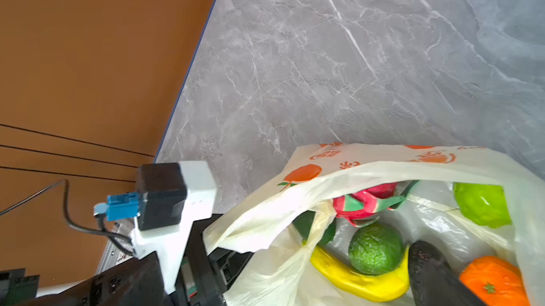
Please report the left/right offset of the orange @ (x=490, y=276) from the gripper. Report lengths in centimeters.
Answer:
Right: 21.5 centimetres
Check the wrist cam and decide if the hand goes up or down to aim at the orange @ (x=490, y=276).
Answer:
Down
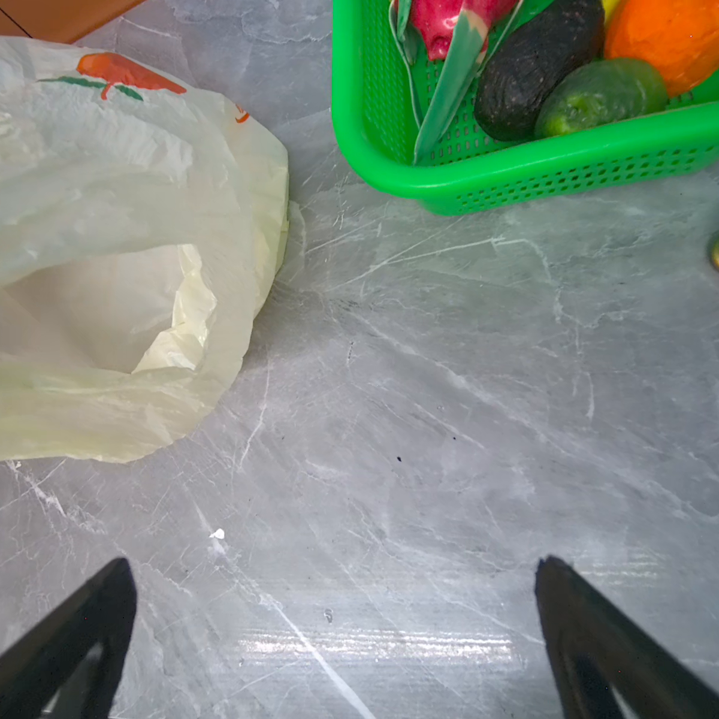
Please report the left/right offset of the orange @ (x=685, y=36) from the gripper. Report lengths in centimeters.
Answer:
Right: 20.1 centimetres
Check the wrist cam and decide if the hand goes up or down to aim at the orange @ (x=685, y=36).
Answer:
Up
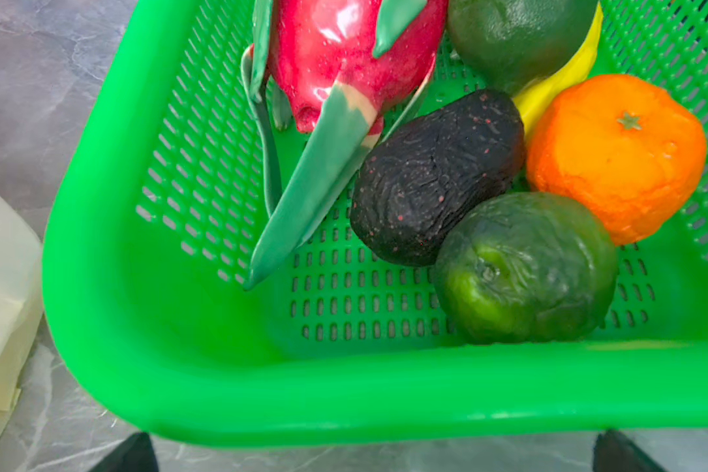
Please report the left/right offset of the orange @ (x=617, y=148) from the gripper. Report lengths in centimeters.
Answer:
Right: 9.4 centimetres
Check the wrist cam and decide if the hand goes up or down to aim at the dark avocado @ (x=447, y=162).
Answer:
Up
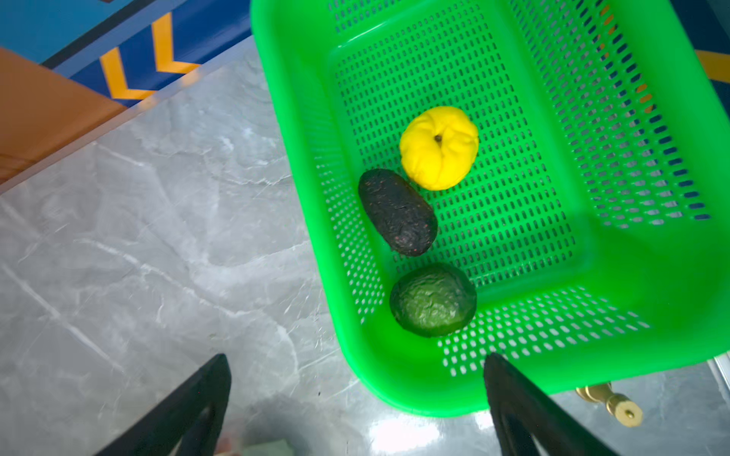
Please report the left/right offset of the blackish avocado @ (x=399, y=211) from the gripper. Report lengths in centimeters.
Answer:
Right: 3.9 centimetres
